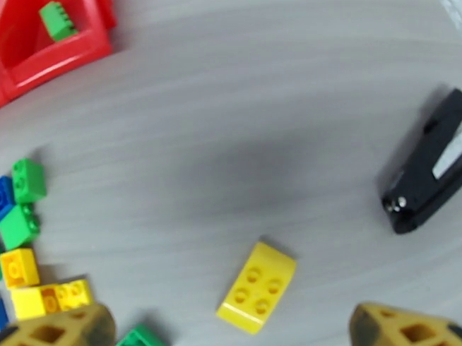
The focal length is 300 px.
If the yellow brick at column 258, row 288 were pushed directly away from the sorted green brick at column 60, row 27, would it move to the right or left in the image?
A. right B. left
-> A. right
If a robot told to pick up whichever of the yellow brick at column 258, row 288 or the sorted green brick at column 60, row 27 is on the right grabbed the wrong one, which did it grab?
A. the sorted green brick B. the yellow brick
-> A. the sorted green brick
In a Cartesian frame with y pointing up over the image, would subtracting the y of the sorted green brick at column 60, row 27 from the y of the yellow brick at column 258, row 288 give a positive or negative number?
A. negative B. positive
-> A. negative
